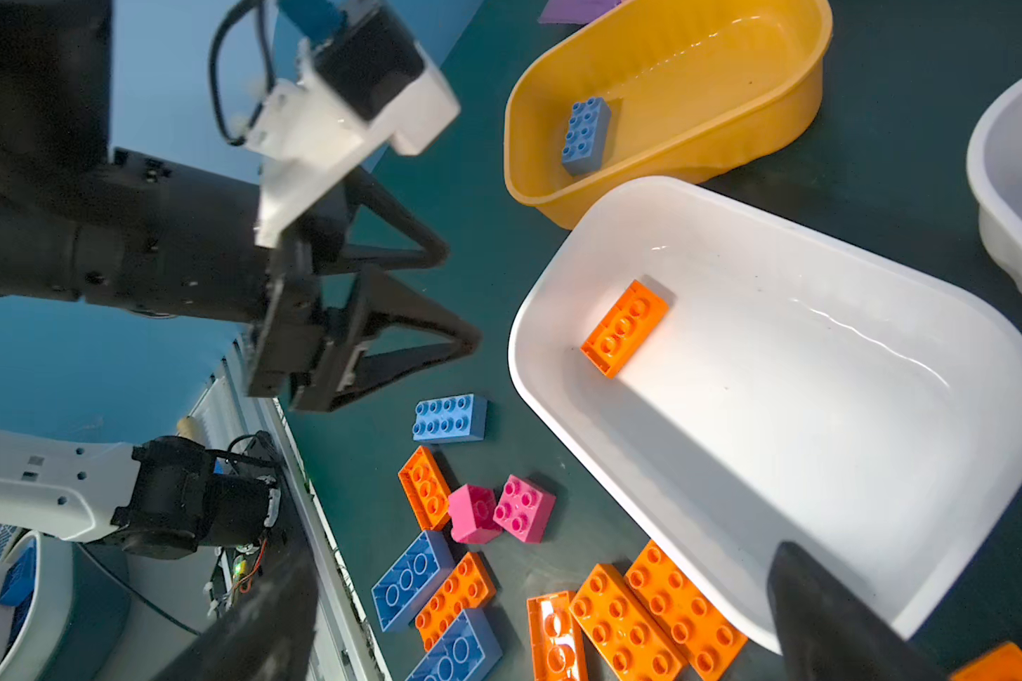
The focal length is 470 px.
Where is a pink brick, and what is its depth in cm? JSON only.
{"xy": [526, 504], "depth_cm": 32.5}
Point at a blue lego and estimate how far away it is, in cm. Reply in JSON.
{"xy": [451, 419], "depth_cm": 39.6}
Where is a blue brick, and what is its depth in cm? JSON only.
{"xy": [461, 659], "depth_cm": 30.7}
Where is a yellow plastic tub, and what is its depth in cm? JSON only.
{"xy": [704, 60], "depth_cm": 40.8}
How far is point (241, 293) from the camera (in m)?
0.186
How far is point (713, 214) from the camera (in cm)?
30.3
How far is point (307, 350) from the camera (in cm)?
18.9
